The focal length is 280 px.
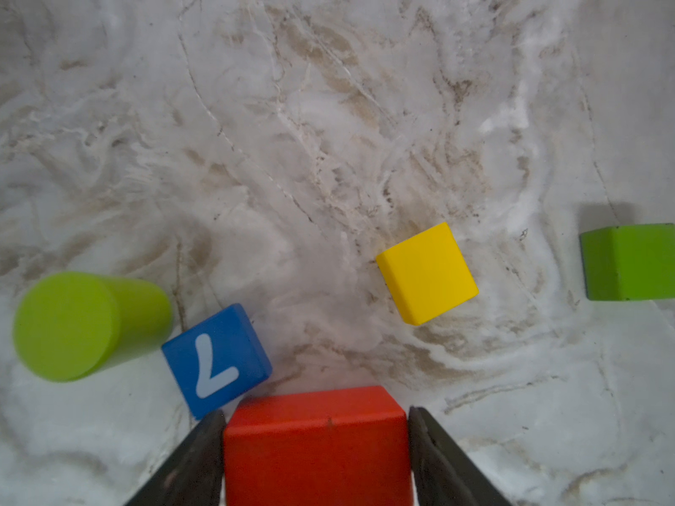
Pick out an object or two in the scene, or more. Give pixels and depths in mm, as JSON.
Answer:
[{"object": "lime green cylinder", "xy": [68, 326], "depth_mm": 77}, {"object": "red cube", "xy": [316, 447], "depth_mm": 85}]

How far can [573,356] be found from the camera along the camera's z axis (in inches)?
5.27

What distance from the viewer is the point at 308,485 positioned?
8.4 centimetres

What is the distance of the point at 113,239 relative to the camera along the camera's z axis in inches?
4.57

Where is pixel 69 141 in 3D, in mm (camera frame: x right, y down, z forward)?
(-117, -46, 119)

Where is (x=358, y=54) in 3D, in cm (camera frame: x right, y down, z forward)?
(0.9, -8.8, 14.1)

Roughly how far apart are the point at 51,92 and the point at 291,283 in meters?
0.13

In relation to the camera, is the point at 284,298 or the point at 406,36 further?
the point at 406,36

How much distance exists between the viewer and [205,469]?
7.3 centimetres

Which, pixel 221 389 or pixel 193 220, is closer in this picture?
pixel 221 389

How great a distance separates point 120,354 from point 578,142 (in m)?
0.21

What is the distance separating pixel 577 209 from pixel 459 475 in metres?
0.13

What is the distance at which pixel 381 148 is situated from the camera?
0.446 feet

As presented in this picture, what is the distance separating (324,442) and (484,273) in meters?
0.10

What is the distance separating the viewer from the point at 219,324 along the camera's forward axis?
10.3cm

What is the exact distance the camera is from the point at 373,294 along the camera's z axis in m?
0.13

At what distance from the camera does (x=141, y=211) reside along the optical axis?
119mm
